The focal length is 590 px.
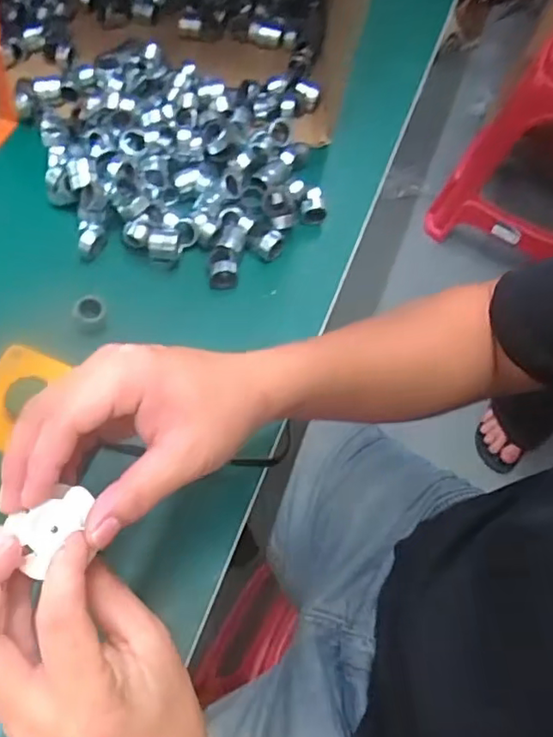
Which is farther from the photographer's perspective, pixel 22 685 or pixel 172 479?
pixel 172 479

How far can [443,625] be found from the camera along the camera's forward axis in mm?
403

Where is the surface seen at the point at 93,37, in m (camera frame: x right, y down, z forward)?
(-0.187, -0.333, 0.593)

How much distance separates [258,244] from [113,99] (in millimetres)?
175

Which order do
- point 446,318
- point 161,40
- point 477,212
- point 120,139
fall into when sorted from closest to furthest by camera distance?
point 446,318
point 120,139
point 161,40
point 477,212

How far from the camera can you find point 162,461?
0.870ft

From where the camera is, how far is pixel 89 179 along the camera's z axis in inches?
18.18

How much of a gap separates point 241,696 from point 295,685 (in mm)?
79

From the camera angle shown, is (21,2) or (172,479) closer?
(172,479)

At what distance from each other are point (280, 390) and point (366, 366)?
7.3 centimetres

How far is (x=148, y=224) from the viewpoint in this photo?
0.46m

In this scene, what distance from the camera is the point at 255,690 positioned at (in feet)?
1.76

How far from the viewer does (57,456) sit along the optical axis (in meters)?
0.25

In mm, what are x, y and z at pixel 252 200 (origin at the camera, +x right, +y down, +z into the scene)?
(-23, -144, 518)

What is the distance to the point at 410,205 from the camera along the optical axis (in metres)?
1.63

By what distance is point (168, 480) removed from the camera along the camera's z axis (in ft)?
0.87

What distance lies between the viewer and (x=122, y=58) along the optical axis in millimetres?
550

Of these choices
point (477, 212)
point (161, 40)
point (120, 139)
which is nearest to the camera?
point (120, 139)

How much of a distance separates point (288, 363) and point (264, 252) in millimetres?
191

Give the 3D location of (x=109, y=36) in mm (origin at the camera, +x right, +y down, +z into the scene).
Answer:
(-172, -336, 599)

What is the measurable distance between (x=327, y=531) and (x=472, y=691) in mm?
201

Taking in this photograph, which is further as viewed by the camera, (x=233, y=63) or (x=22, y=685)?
(x=233, y=63)

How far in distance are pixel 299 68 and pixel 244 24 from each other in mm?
94
